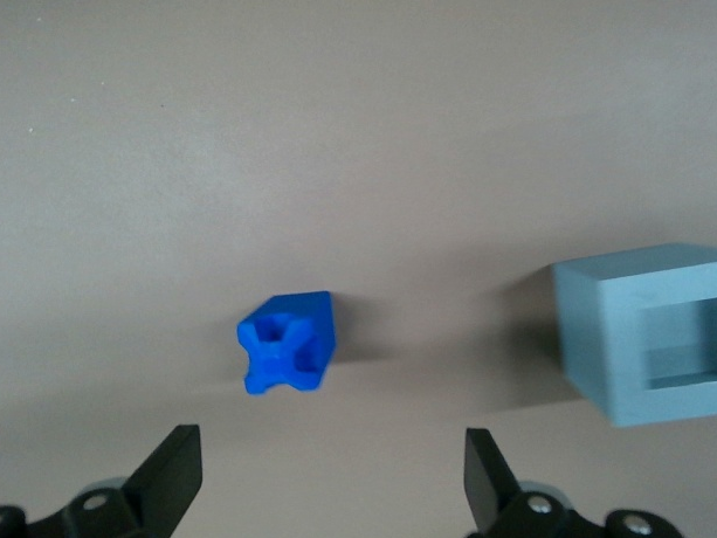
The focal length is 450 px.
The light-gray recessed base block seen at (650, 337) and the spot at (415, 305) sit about 6.0 inches from each other.
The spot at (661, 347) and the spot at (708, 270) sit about 2.1 inches from each other.
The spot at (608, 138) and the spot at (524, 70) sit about 3.0 inches from each other.
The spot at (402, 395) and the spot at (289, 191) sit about 7.0 inches from each other.
